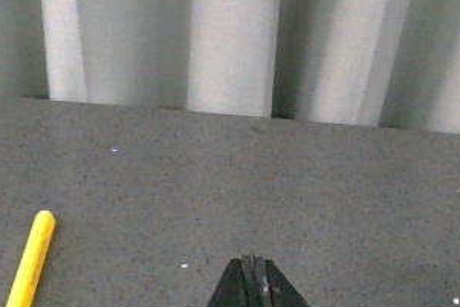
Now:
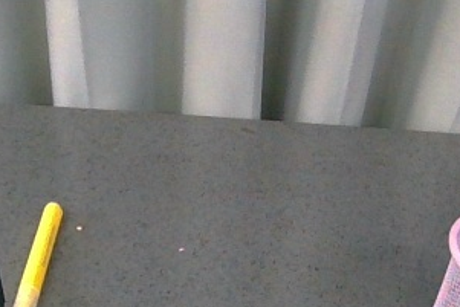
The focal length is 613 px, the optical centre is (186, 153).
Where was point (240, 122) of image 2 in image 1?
[249, 121]
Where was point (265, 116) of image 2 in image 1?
[276, 114]
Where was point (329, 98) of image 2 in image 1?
[345, 96]
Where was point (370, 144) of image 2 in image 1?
[389, 147]
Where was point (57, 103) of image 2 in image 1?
[53, 96]
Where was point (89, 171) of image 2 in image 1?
[85, 174]
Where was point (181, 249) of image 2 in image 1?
[184, 266]
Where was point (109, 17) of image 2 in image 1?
[109, 6]
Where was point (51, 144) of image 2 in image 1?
[45, 142]
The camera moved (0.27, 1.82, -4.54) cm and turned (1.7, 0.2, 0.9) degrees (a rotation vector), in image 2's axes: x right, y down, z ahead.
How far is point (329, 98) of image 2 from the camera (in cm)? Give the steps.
Same point in image 1: (345, 96)
Lens distortion: small
Corrected for the turn = (345, 96) rotated by (-1.7, -0.2, -0.9) degrees = (342, 112)
Disparity in y = 112 − 98 = 14 px
Pixels from centre = 112 − 153 = -41 px
Depth = (focal length × move down − pixels from centre × move ahead) / disparity = (613 × 1.82 − (-41) × (-4.54)) / 14 = (1115.66 − 186.14) / 14 = 929.52 / 14 = 66.4 cm
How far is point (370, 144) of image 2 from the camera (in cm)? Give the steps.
Same point in image 1: (389, 147)
Lens distortion: small
Corrected for the turn = (389, 147) rotated by (-1.7, -0.2, -0.9) degrees = (387, 162)
Disparity in y = 162 − 144 = 18 px
Pixels from centre = 162 − 153 = 9 px
Depth = (focal length × move down − pixels from centre × move ahead) / disparity = (613 × 1.82 − 9 × (-4.54)) / 18 = (1115.66 − (-40.86)) / 18 = 1156.52 / 18 = 64.3 cm
